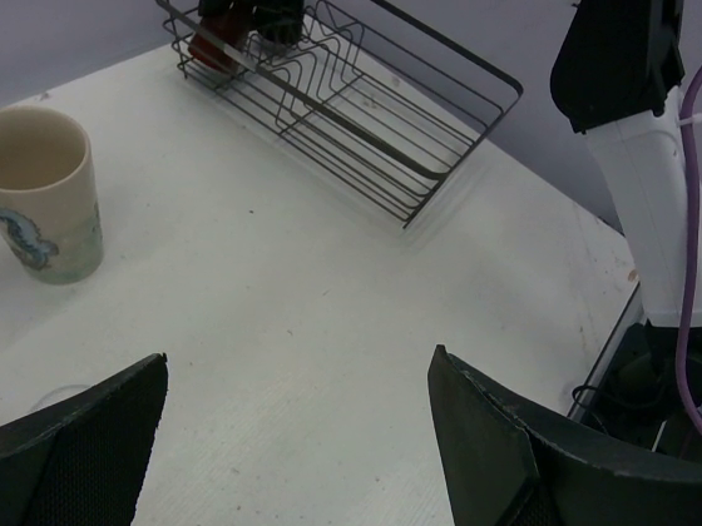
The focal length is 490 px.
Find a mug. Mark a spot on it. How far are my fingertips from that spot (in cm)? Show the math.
Where the fingertips would meet: pixel (296, 385), depth ≈ 14.8 cm
Mug: pixel (21, 157), depth ≈ 41.0 cm
Forward = object depth - fingertip depth = 41.0 - 14.8 = 26.2 cm
Right of the fingertips ≈ -24.8 cm
Down from the fingertips ≈ -14.9 cm
Straight-line distance = √(forward² + right² + down²) = √(26.2² + (-24.8)² + (-14.9)²) = 39.0 cm
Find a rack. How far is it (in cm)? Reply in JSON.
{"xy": [372, 105], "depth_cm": 71.3}
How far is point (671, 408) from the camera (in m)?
0.466
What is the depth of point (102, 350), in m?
0.442
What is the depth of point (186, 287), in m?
0.493
